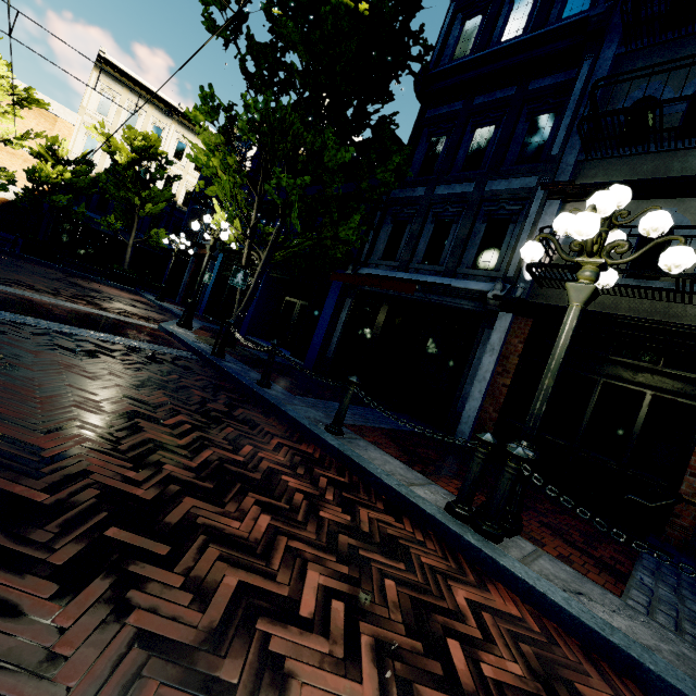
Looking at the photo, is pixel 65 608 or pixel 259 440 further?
pixel 259 440

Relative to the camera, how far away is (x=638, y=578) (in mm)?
3549

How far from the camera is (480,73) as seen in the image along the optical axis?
10.0 metres

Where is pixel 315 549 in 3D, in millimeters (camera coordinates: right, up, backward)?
(-220, -1382, -2385)

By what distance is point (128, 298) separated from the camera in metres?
15.2

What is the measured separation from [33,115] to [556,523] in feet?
103

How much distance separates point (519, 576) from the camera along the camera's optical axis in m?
2.71

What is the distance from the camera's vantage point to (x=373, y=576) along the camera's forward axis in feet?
7.59

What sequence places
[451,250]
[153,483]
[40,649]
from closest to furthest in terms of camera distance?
[40,649] < [153,483] < [451,250]

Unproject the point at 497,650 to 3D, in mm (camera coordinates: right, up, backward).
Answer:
(879, -1780, -2045)

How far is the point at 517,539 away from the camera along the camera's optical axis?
11.2 ft

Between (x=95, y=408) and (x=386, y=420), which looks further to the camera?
(x=386, y=420)

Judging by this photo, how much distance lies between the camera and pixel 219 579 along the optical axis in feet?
6.06

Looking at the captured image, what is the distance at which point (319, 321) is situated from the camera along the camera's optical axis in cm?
1195

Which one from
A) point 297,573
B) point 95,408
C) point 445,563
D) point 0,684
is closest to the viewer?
point 0,684

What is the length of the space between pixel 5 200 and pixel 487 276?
91.2 feet

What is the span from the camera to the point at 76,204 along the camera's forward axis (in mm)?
23781

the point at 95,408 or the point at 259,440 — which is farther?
the point at 259,440

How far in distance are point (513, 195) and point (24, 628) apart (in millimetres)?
10189

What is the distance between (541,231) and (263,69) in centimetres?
796

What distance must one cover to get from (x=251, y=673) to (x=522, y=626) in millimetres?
1903

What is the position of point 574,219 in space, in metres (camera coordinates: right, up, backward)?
(2.02, 1.15, -3.09)

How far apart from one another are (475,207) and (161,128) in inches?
1067
